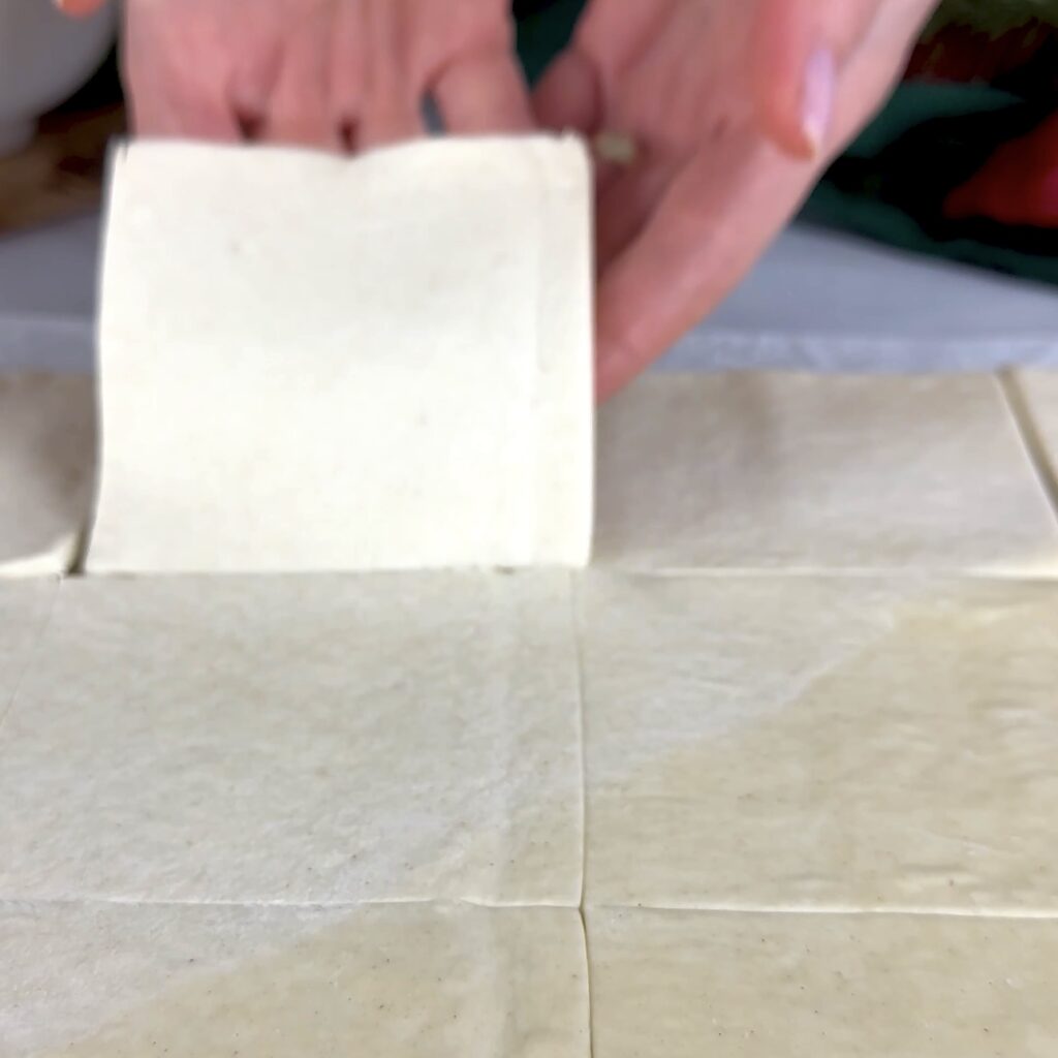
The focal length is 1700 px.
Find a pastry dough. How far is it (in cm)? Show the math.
Position in the image: (346, 356)
Edge pixels: (104, 386), (587, 332)
Size in the image = √((587 - 104)² + (386 - 332)²) = 486 px
Real size ≈ 10.0 cm
Distance from the camera = focal length · real size / size in the image = 1700 · 10.0 / 486 = 35.0 cm
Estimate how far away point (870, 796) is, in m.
0.321
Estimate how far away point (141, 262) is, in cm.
34.8
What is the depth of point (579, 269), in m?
0.348
